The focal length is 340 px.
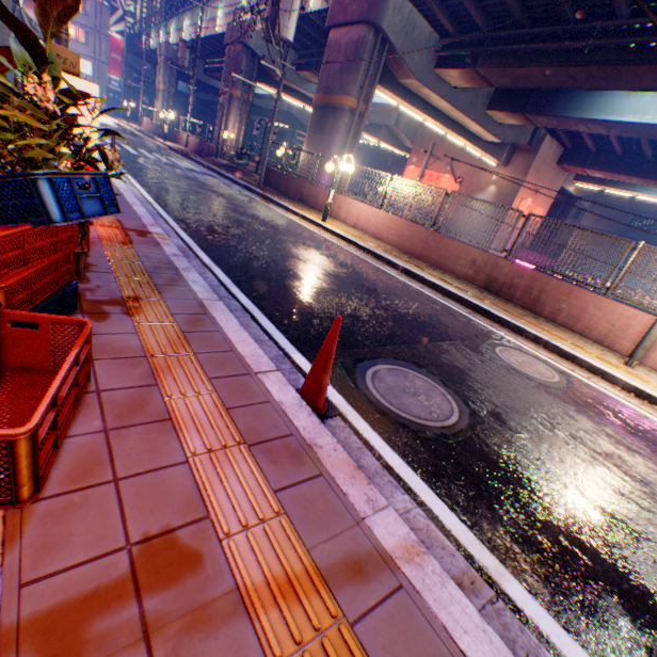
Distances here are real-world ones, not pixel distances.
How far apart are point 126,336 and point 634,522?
4.42m

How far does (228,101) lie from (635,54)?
24847 mm

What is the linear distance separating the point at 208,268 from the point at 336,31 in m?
17.9

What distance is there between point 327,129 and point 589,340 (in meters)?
15.4

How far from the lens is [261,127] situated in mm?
74058

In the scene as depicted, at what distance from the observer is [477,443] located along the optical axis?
3185 mm

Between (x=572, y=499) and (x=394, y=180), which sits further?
(x=394, y=180)

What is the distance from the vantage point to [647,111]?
15.3m

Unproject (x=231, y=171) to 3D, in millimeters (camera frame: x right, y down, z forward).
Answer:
(-6254, -10166, 22248)

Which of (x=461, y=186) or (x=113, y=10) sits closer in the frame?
(x=461, y=186)

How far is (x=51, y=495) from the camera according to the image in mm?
1464

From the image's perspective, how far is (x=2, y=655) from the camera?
40.1 inches

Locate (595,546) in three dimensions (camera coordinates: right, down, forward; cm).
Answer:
(194, 158, 245)

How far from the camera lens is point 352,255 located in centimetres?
985

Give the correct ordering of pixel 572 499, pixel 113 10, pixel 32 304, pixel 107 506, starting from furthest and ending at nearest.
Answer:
pixel 113 10, pixel 572 499, pixel 32 304, pixel 107 506

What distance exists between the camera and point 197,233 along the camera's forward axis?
6.89m

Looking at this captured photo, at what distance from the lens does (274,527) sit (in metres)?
1.63

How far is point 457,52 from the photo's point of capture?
1609 cm

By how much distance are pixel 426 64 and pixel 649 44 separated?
903 centimetres

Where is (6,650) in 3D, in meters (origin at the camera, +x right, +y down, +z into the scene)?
(-0.98, 0.98, 1.03)

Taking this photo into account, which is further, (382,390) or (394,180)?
(394,180)

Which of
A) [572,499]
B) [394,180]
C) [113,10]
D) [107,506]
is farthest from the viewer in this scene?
[113,10]

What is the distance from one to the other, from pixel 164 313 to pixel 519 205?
31.3 metres
